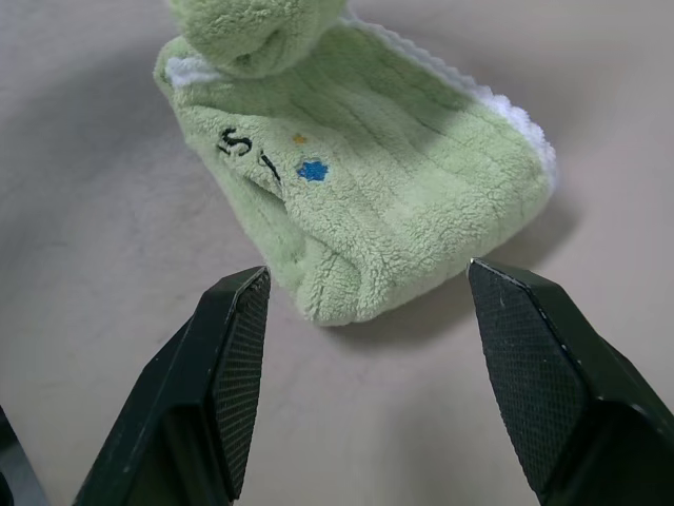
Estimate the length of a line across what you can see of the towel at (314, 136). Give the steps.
Real size ≈ 10.9 cm
Edge pixels: (226, 195), (435, 58)
Size in the image = √((435 − 226)² + (195 − 58)²) = 250 px
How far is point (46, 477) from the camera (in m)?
0.138
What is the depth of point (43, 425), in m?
0.147
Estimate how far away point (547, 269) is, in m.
0.164
